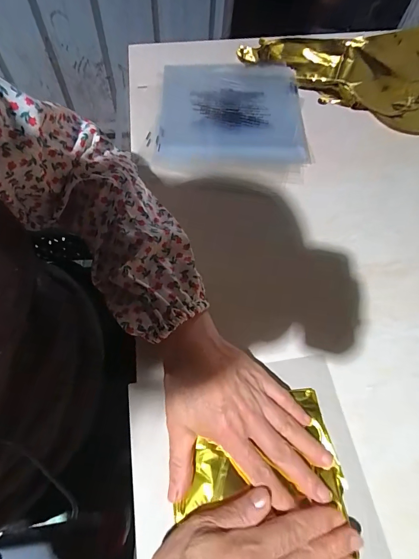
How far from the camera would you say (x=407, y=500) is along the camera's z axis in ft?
0.940

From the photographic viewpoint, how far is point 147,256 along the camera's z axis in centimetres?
28.1

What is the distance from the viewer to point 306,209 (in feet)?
1.323

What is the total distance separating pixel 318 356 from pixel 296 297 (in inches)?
6.73

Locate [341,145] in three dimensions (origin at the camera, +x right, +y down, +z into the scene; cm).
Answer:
(18.6, -19.1, 45.0)

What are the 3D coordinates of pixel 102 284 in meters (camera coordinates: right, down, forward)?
(-0.119, 0.004, 0.342)

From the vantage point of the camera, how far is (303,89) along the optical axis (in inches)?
19.61

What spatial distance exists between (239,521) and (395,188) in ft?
1.335

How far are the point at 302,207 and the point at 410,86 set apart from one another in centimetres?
33.8

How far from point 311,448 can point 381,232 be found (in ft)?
0.852

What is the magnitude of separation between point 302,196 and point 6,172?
0.332 m

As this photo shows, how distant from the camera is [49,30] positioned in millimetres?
983

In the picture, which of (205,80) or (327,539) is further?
(205,80)

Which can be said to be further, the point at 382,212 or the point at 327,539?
the point at 382,212

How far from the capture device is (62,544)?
1.517ft

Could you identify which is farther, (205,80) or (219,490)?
(205,80)

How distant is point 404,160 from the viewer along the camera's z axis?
447 millimetres

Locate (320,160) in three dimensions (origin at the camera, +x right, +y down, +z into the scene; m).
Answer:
(0.153, -0.167, 0.441)

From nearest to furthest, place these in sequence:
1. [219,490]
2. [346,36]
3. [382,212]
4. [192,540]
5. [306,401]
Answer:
[192,540] → [219,490] → [306,401] → [382,212] → [346,36]

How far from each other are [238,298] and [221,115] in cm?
28.3

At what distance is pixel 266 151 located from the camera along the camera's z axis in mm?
441

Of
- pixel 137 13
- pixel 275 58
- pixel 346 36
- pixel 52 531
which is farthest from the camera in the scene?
pixel 137 13

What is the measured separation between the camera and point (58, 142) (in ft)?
0.886
